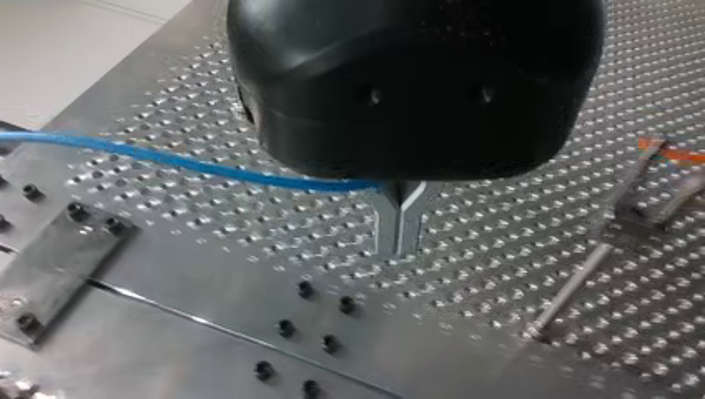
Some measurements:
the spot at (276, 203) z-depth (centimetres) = 38.8
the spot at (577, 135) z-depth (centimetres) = 48.2
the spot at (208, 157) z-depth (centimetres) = 41.1
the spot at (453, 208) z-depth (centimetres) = 40.8
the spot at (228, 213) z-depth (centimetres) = 37.6
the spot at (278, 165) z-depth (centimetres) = 41.4
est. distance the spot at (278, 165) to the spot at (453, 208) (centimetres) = 14.6
